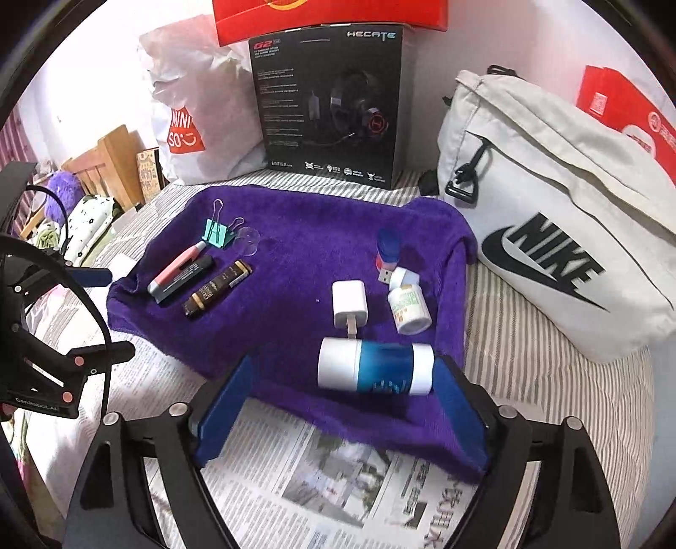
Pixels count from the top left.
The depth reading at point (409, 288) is 20 cm.
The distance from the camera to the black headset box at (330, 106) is 28 cm.
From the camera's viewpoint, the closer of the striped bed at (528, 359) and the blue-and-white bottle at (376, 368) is the blue-and-white bottle.
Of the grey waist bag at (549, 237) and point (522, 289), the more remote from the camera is point (522, 289).
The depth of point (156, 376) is 19 cm.
